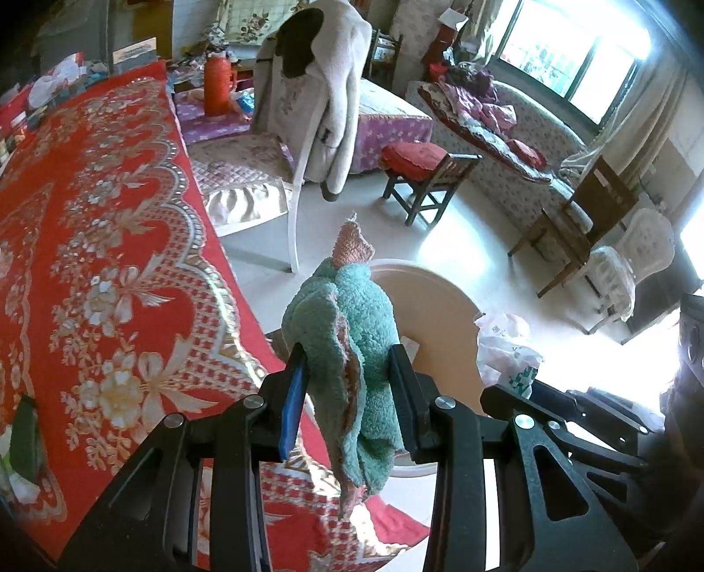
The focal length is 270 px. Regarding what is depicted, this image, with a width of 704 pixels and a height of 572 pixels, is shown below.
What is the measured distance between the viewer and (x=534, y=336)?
4.079 feet

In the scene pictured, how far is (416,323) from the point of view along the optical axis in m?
0.433

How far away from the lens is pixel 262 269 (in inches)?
43.62

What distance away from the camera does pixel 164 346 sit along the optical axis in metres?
0.186

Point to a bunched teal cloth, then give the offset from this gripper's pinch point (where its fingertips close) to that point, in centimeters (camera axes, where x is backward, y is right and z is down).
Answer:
[348,317], offset (2.0, 0.0, -2.3)

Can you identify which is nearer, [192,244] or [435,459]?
[435,459]

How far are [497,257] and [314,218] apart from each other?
1133 mm

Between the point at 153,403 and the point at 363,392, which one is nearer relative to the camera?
the point at 363,392

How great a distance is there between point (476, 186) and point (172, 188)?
2200 mm

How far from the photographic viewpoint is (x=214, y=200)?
0.663m

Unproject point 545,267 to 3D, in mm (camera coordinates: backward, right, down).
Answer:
(-1598, 1439, -147)

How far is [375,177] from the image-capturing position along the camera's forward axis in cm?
165.0

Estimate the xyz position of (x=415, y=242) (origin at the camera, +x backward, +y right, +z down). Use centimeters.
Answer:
(-140.8, 35.8, -24.4)

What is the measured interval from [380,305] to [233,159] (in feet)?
2.792

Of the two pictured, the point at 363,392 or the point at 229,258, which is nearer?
the point at 363,392

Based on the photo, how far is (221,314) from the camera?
215 millimetres

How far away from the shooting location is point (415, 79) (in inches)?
90.54

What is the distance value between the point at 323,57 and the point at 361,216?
1000mm
